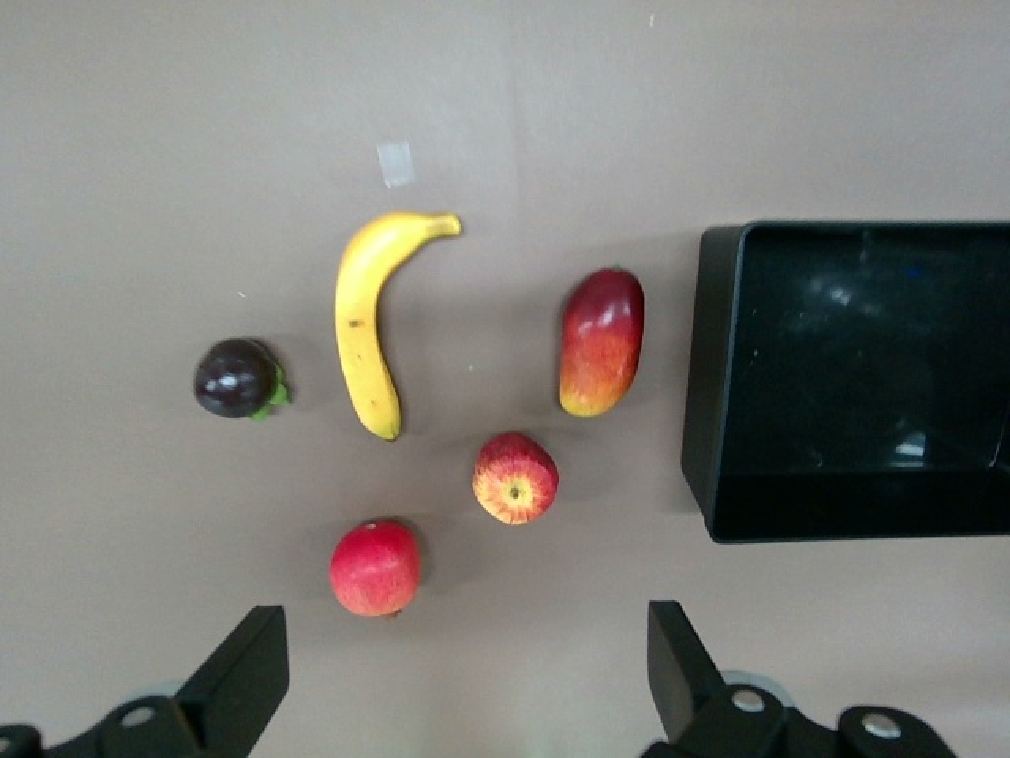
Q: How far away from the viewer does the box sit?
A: Around 49.3 cm
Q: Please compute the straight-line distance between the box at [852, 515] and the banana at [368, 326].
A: Around 41.6 cm
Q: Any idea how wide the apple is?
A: Around 7.3 cm
